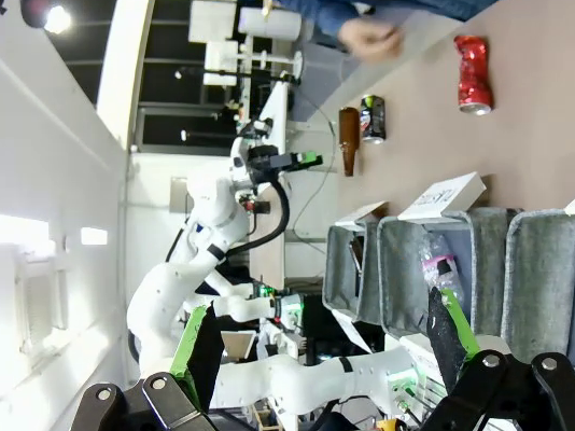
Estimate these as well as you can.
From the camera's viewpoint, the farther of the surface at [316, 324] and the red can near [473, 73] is the surface at [316, 324].
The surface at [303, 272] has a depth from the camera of 2.82 m.
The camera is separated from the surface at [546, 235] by 0.39 m.
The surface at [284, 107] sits 2.06 m from the camera.
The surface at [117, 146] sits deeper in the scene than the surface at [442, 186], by 4.63 m.
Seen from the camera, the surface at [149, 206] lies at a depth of 5.74 m.
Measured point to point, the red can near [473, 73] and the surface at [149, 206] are 5.74 m apart.
